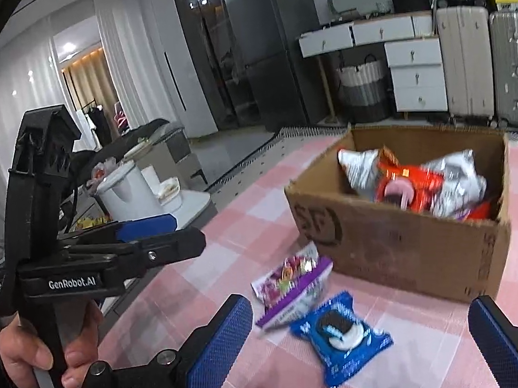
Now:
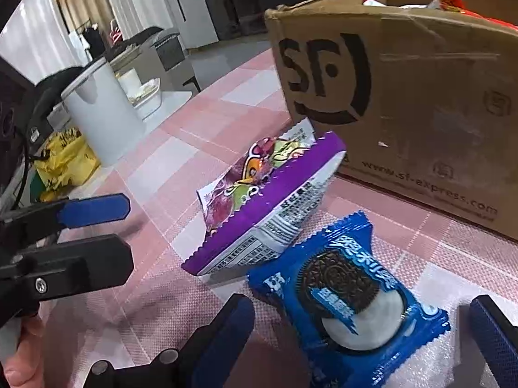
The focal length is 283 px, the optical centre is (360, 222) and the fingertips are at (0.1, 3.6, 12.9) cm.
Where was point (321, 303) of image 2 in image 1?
[328, 332]
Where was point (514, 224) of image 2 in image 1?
[426, 287]
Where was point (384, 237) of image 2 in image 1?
[360, 302]
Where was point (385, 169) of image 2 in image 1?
[357, 267]
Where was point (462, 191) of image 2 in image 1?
[395, 274]
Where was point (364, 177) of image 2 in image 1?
[347, 271]
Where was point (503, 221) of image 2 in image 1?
[420, 286]
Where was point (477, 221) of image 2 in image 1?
[409, 287]
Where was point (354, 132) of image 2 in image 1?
[337, 250]
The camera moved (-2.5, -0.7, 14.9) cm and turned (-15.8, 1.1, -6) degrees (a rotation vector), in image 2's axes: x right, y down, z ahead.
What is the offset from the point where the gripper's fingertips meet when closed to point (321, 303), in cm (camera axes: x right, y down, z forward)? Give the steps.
Match in image 1: (328, 332)
Lens distortion: too large to triangulate
Depth by eye ≈ 11.9 cm
Right of the camera = (x - centre x) · depth / focal length = (321 - 360) · 11.9 / 283 = -1.6 cm
Down from the camera = (y - centre y) · depth / focal length = (303 - 222) · 11.9 / 283 = 3.4 cm
From the fingertips = (right, down, depth) - fingertips = (-1.6, 3.4, 11.9) - (0.1, 3.6, 12.9) = (-1.7, -0.2, -1.0) cm
If I closed now, would that point be between the fingertips? yes
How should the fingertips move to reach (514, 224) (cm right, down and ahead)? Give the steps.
Match in image 1: (426, 287)
Lens distortion: too large to triangulate
Depth by eye ≈ 13.6 cm
Right of the camera ≈ 8.3 cm
Down from the camera ≈ 0.1 cm
From the fingertips = (right, down, depth) - fingertips = (8.3, 0.1, 13.6) - (0.1, 3.6, 12.9) = (8.2, -3.5, 0.7) cm
If I closed now, would that point be between the fingertips? no
